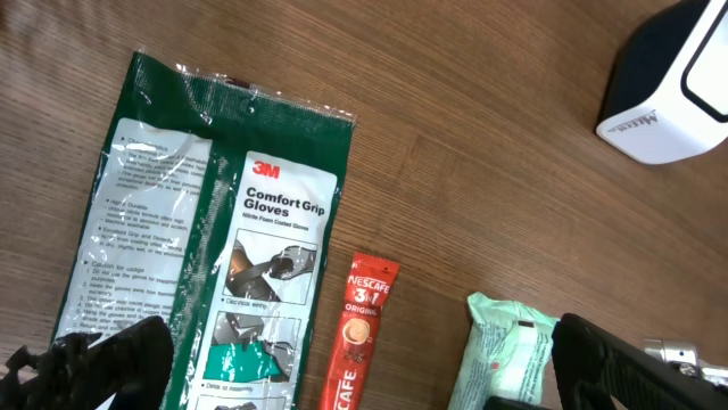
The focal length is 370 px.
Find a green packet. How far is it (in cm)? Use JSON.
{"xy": [218, 182], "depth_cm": 21.2}
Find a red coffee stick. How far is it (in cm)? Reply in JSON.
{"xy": [372, 273], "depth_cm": 24.7}
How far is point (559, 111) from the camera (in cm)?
32.3
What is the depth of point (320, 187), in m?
0.24
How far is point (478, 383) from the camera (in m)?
0.25
